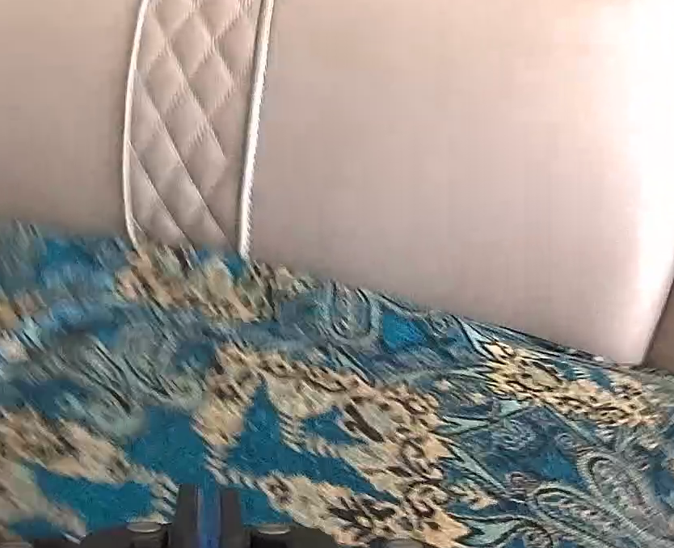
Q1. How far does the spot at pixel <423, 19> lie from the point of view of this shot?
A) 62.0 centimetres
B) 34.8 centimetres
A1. B)

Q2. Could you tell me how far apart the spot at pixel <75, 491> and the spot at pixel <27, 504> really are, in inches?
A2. 0.8 inches.

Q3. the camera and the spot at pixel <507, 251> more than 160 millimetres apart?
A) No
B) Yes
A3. B)

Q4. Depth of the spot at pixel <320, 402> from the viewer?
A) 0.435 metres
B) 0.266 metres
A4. B)

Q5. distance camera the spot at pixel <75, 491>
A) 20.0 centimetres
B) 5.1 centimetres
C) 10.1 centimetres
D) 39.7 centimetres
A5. A)

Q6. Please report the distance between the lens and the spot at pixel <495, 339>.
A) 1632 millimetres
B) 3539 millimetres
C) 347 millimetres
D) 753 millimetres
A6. C)

